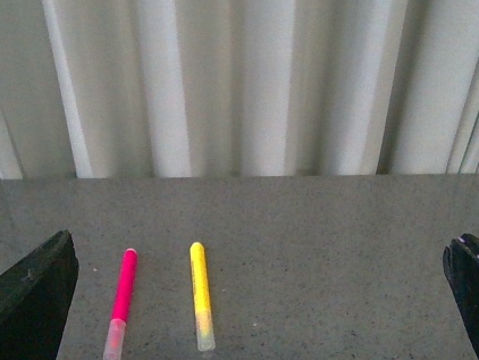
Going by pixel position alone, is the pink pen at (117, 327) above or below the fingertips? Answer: below
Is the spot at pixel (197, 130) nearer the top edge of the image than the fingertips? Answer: yes
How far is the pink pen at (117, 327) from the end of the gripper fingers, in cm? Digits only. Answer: 36.6
